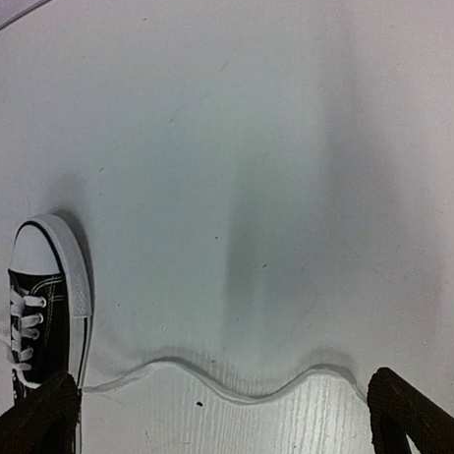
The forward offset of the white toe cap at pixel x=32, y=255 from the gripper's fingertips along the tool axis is 15.9 cm.
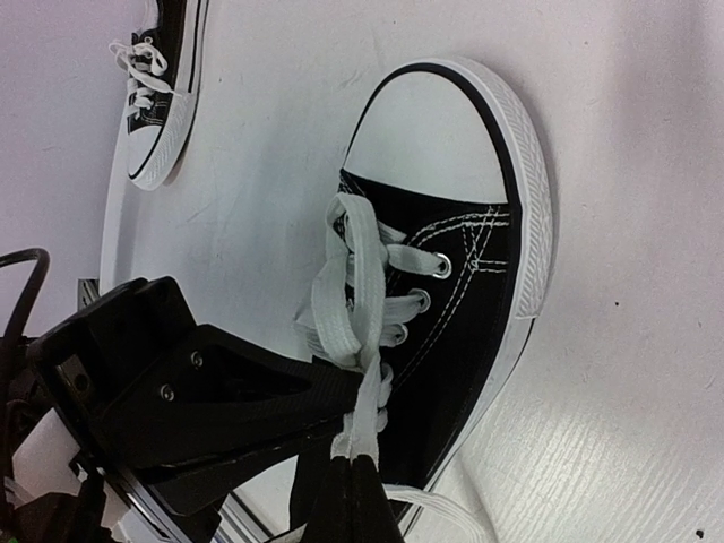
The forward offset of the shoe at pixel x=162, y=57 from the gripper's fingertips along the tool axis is 30.1 cm.
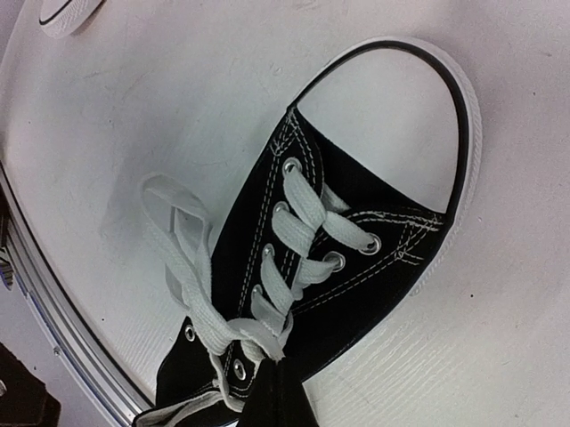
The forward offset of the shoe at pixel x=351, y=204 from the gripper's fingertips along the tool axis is 3.6 cm.
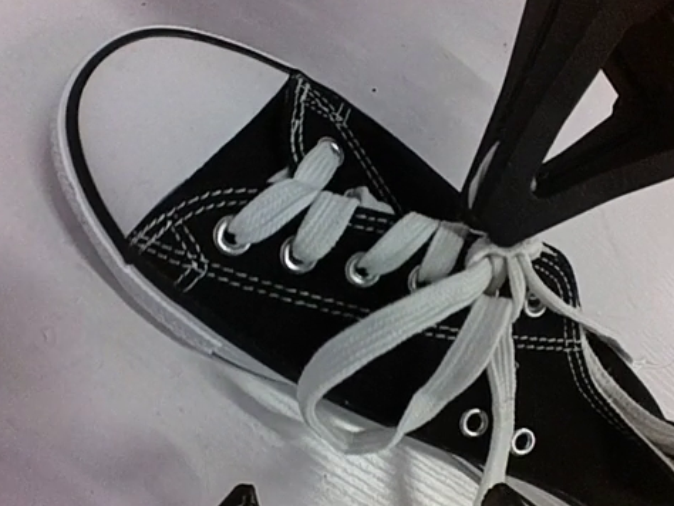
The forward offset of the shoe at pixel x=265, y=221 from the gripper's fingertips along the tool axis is 4.2 cm.
